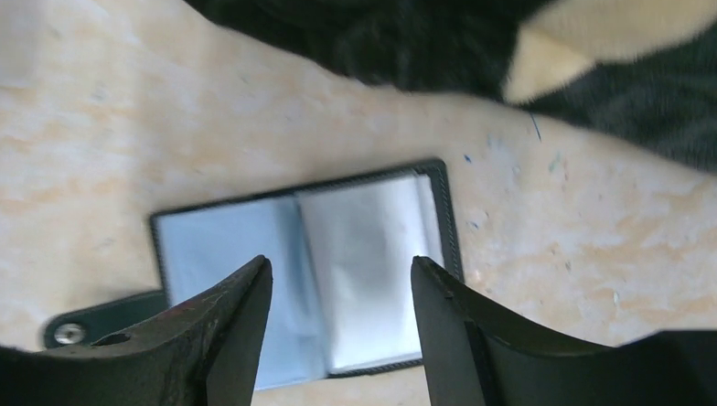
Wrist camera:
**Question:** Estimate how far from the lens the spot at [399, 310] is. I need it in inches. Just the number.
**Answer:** 7.8

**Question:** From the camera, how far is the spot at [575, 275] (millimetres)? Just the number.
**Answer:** 206

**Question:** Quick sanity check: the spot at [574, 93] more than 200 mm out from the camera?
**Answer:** nope

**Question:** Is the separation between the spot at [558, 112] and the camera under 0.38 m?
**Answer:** yep

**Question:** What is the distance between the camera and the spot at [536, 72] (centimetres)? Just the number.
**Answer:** 14.7

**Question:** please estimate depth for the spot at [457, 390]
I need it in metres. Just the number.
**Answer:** 0.089

